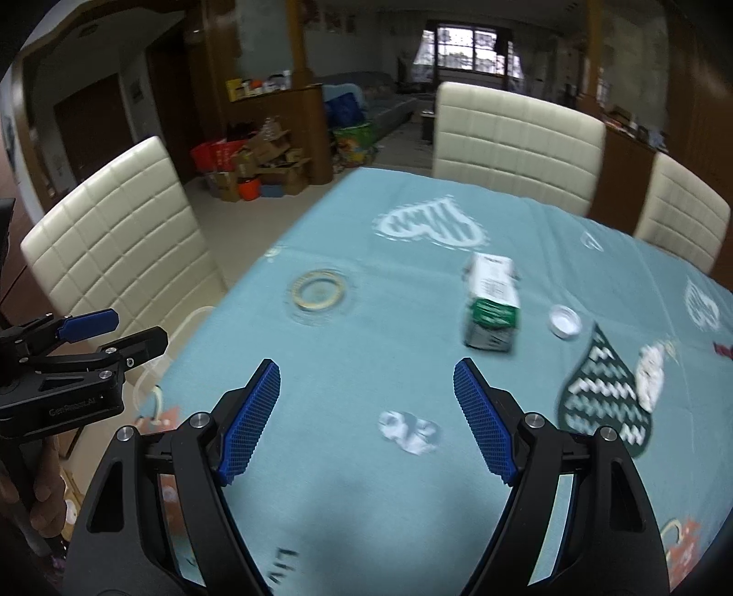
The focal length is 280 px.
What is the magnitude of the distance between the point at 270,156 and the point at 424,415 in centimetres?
221.8

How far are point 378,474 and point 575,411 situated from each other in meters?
0.189

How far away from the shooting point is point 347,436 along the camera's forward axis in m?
0.208

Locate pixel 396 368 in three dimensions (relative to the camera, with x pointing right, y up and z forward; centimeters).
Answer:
(2.8, -6.7, 24.8)

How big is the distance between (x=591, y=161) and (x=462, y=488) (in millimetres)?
645

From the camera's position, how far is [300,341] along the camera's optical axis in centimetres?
27.5

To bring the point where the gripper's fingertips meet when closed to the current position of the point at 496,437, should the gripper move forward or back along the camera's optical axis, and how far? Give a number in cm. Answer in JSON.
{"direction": "back", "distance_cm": 5.6}

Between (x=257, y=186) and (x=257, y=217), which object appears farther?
(x=257, y=186)

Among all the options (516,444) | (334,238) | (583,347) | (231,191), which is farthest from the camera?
(231,191)

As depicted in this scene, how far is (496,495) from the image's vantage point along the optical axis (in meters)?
0.160

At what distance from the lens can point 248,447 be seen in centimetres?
7.7

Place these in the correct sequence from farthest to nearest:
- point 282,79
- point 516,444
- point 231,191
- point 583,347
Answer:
1. point 231,191
2. point 282,79
3. point 583,347
4. point 516,444

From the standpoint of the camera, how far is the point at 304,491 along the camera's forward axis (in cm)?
17.5

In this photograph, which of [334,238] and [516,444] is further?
[334,238]

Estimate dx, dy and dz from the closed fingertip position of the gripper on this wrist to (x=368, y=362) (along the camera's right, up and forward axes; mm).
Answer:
(1, -26, 126)

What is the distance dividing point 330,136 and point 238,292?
8.037 ft

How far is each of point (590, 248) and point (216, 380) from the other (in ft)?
1.824

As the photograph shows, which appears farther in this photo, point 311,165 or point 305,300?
point 311,165

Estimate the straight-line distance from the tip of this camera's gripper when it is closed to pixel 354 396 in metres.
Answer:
0.116

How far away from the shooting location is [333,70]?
3.057m

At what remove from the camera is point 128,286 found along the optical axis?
0.437m

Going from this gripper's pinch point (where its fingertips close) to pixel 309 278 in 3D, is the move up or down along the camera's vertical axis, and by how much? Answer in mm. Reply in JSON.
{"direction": "up", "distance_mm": 56}

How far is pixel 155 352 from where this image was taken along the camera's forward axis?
0.441 ft

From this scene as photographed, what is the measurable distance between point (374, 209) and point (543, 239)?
274 mm

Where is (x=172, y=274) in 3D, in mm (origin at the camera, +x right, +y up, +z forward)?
(-443, 45, 538)

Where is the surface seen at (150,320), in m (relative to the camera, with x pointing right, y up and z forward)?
(-0.493, -0.059, 0.507)

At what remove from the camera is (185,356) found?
26.6 centimetres
